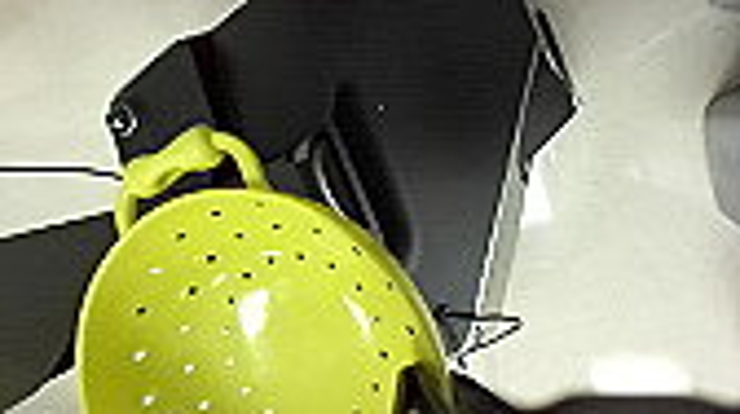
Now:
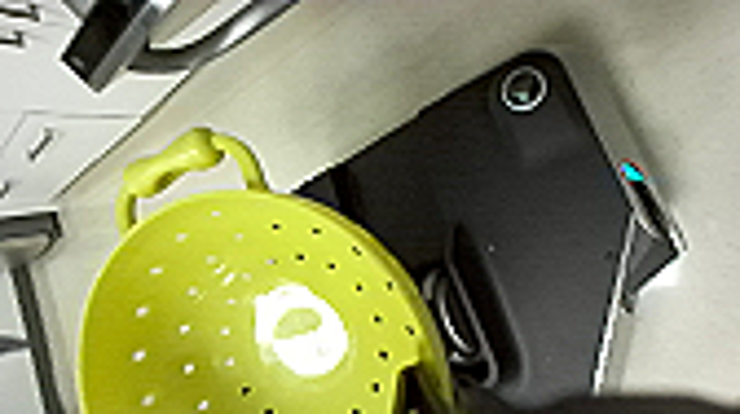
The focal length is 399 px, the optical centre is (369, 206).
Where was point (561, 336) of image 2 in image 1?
[456, 199]
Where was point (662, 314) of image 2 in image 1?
[550, 202]
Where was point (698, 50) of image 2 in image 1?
out of view
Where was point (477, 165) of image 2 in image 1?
[365, 2]
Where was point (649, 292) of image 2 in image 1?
[539, 180]
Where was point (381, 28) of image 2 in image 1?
out of view
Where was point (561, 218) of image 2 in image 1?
[459, 59]
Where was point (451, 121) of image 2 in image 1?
out of view
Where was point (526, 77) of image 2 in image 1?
out of view
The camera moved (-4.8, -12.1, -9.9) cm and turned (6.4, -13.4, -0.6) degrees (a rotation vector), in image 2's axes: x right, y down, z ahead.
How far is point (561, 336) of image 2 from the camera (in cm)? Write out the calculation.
In image 1: (456, 199)
Lens distortion: small
Corrected for the turn = (456, 199) rotated by (-6.4, 13.4, 0.6) degrees = (562, 247)
Disparity in y = 247 - 336 = -89 px
Pixels from centre = 247 - 206 = 41 px
Depth = (focal length × move down - pixels from centre × move ahead) / disparity = (399 × (-12.1) - 41 × (-9.9)) / (-89) = (-4827.9 - (-405.9)) / (-89) = -4422 / (-89) = 49.7 cm
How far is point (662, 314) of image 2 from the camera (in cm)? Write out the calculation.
In image 1: (550, 202)
Lens distortion: small
Corrected for the turn = (550, 202) rotated by (-6.4, 13.4, 0.6) degrees = (680, 252)
Disparity in y = 252 - 314 = -62 px
Pixels from centre = 252 - 206 = 46 px
Depth = (focal length × move down - pixels from centre × move ahead) / disparity = (399 × (-12.1) - 46 × (-9.9)) / (-62) = (-4827.9 - (-455.4)) / (-62) = -4372.5 / (-62) = 70.5 cm
